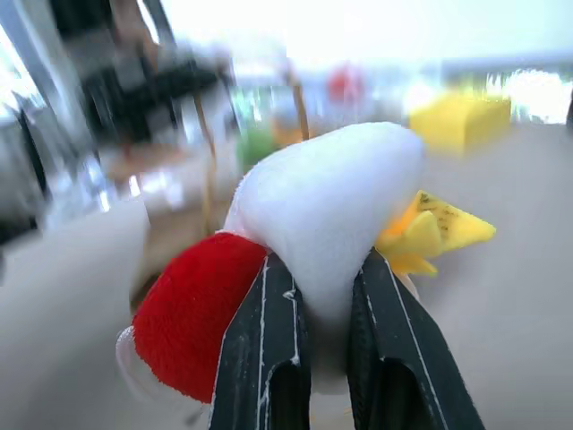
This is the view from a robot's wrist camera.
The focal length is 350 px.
**What's the distance to the point at 346,344 from the camera position? Use a full sentence.**
From the viewpoint of this photo, the point at 346,344 is 7.2 cm away.

**The point at 341,154 is how far from the camera? Use a full sentence.**
The point at 341,154 sits 8.4 cm from the camera.

**Any idea how far the point at 235,218 is from the point at 301,324? Use a full sentence.**
The point at 235,218 and the point at 301,324 are 4.8 cm apart.

**please estimate depth for the point at 183,357
Use a full sentence.**
The photo places the point at 183,357 at a depth of 8.2 cm.

**At what distance from the camera does the point at 173,270 appear? Use a full sentence.**
The distance from the camera to the point at 173,270 is 9.3 cm.

**Which sits closer to the camera, the point at 411,144 or the point at 301,324, in this frame? Use a full sentence.**
Between the point at 301,324 and the point at 411,144, the nearer to the camera turns out to be the point at 301,324.

